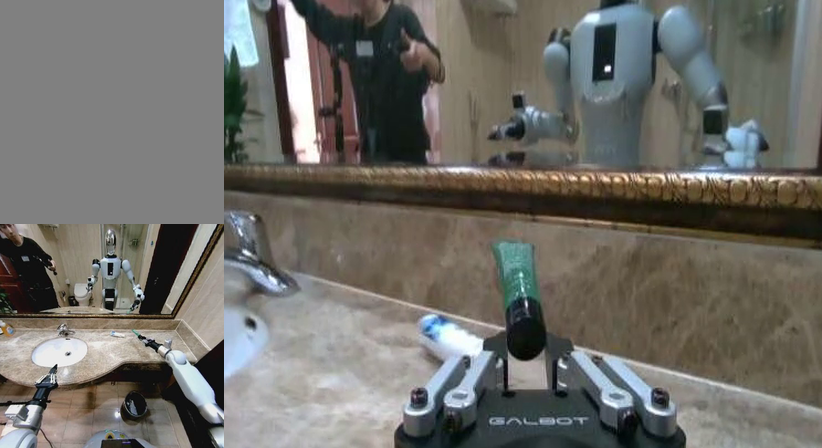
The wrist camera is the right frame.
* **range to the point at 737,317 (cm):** 39.1
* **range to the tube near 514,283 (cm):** 23.4
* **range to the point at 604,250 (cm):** 44.6
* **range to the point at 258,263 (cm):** 65.3
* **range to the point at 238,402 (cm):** 39.5
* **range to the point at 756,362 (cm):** 38.8
